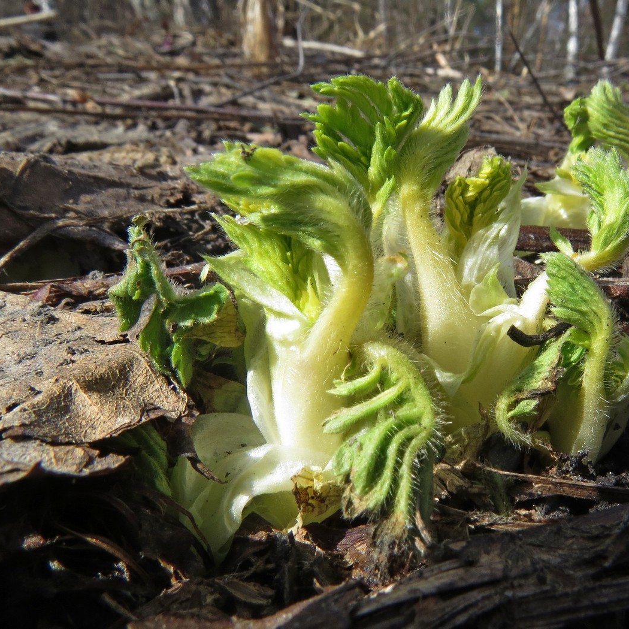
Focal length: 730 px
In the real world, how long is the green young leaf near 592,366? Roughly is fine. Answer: 52 mm.
